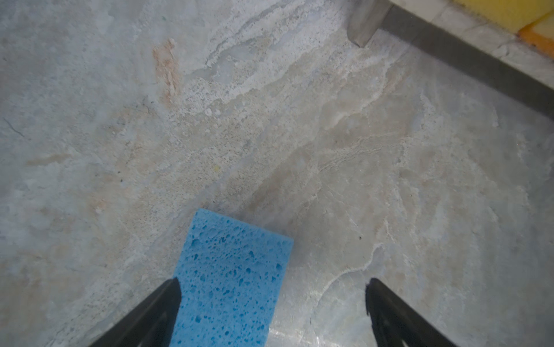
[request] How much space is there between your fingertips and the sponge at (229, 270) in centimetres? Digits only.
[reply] 5.3
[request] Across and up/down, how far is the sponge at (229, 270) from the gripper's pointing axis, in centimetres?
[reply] left: 2.9, down: 2.8
